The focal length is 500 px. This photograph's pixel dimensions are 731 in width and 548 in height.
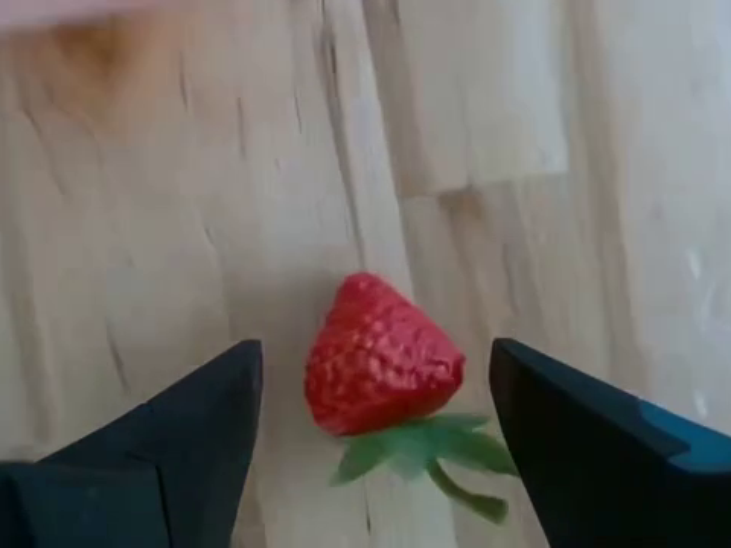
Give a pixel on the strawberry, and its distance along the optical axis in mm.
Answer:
[383,370], 96 mm

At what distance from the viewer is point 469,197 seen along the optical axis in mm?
125

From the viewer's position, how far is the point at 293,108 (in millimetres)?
120

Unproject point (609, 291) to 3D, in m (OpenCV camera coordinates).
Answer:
(0.061, 0.004, 0.128)

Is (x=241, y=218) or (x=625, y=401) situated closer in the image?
(x=625, y=401)

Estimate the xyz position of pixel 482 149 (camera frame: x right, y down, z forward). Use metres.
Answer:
(0.029, -0.031, 0.126)

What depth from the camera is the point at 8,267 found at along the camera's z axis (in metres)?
0.110

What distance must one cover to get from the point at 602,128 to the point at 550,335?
5.4cm

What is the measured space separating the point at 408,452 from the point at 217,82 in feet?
0.328

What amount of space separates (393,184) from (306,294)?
0.034 metres

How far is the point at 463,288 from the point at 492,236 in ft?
0.049

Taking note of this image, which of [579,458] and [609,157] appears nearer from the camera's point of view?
[579,458]

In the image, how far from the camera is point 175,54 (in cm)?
11.7

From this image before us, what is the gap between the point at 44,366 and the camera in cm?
11.0

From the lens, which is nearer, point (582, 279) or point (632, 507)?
point (632, 507)

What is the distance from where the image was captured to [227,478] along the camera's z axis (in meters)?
0.080

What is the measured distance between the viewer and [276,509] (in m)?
0.116

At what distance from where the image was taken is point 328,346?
0.327 feet
